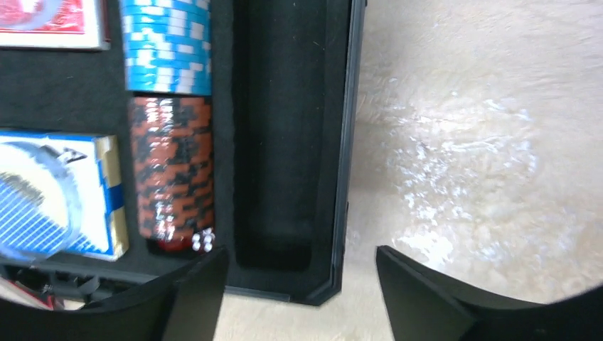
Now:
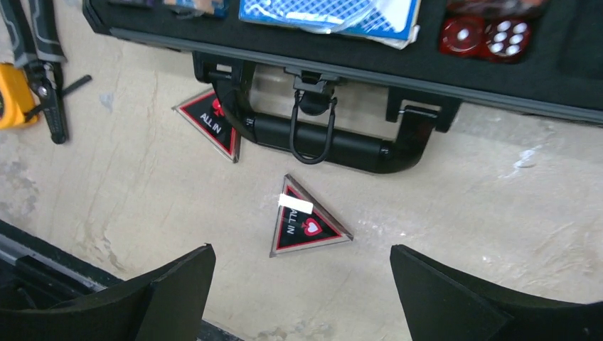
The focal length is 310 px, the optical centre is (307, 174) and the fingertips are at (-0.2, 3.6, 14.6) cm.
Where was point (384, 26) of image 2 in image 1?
[92, 248]
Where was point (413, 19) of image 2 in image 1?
[113, 241]
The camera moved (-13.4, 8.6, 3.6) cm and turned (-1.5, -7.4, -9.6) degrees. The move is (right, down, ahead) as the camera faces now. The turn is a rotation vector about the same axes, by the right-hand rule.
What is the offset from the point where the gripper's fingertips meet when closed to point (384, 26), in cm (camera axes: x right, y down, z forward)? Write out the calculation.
In image 1: (92, 248)
Lens distortion: small
Without the rotation = (92, 248) rotated by (1.5, 7.4, 9.6) degrees = (140, 204)
Disparity in x = 140 - 384 = -244 px
Pixels from centre = 140 - 307 = -167 px
Depth = (focal length · move right - pixels from centre · move ahead) / disparity = (310 · (-13.4) - (-167) · 3.6) / (-244) = (-4154 - (-601.2)) / (-244) = -3552.8 / (-244) = 14.6 cm
Right of the camera = (x - centre x) · depth / focal length = (384 - 307) · 14.6 / 310 = 3.6 cm
Down from the camera = (y - centre y) · depth / focal length = (26 - 174) · 14.6 / 310 = -7.0 cm
Offset = (right, down, depth) - fingertips = (3.6, -7.0, 14.6) - (-0.2, 3.6, 14.6) = (3.8, -10.6, 0.0) cm
Between the fingers? no
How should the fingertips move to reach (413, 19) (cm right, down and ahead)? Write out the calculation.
In image 1: (113, 241)
Lens distortion: small
Without the rotation = (113, 241) rotated by (1.5, 7.4, 9.6) degrees = (158, 201)
Disparity in x = 158 - 413 = -255 px
Pixels from centre = 158 - 307 = -149 px
Depth = (focal length · move right - pixels from centre · move ahead) / disparity = (310 · (-13.4) - (-149) · 3.6) / (-255) = (-4154 - (-536.4)) / (-255) = -3617.6 / (-255) = 14.2 cm
Right of the camera = (x - centre x) · depth / focal length = (413 - 307) · 14.2 / 310 = 4.9 cm
Down from the camera = (y - centre y) · depth / focal length = (19 - 174) · 14.2 / 310 = -7.1 cm
Offset = (right, down, depth) - fingertips = (4.9, -7.1, 14.2) - (-0.2, 3.6, 14.6) = (5.1, -10.7, -0.4) cm
Between the fingers? no
